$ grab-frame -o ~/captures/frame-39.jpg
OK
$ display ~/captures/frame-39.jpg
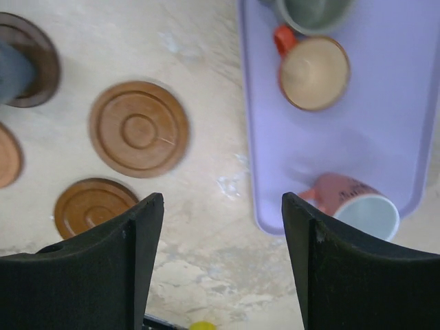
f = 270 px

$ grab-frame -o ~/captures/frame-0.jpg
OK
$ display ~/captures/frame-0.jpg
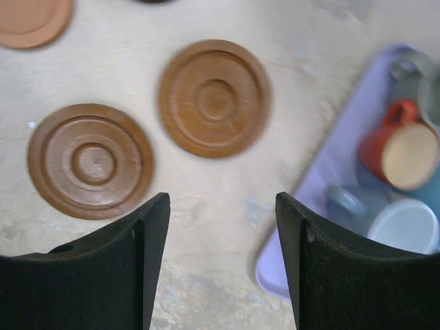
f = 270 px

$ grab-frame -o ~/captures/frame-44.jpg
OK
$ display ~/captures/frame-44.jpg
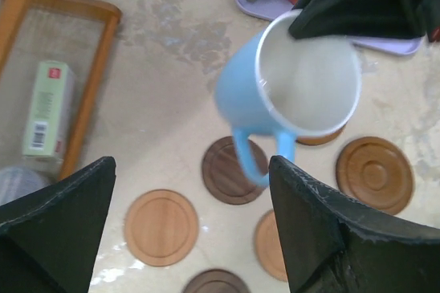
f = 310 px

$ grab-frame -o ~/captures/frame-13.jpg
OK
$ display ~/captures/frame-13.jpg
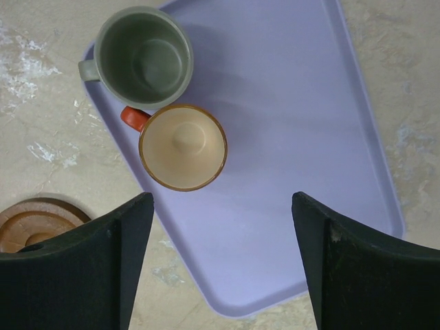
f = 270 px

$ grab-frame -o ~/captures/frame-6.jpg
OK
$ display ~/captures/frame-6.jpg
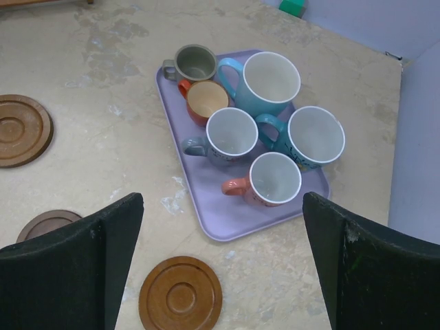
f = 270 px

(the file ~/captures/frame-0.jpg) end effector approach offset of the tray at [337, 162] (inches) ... 4.4
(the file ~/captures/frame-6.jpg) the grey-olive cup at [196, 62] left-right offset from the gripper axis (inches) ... left: 1.8
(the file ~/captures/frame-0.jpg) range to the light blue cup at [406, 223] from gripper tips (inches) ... 8.0
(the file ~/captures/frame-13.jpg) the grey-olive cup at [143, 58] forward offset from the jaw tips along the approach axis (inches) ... 5.1
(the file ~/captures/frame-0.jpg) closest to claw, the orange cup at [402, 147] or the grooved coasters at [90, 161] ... grooved coasters
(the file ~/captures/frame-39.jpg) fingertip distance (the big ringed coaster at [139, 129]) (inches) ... 7.5
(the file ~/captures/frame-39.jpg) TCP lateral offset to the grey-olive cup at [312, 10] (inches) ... right: 3.5
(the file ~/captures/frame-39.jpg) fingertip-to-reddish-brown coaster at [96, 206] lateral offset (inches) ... left: 6.2
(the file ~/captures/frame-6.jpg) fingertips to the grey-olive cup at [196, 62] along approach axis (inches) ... 13.1
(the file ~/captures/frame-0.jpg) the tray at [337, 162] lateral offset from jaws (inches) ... right: 5.0
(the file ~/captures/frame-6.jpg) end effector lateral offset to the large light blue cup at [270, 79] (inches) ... right: 2.8
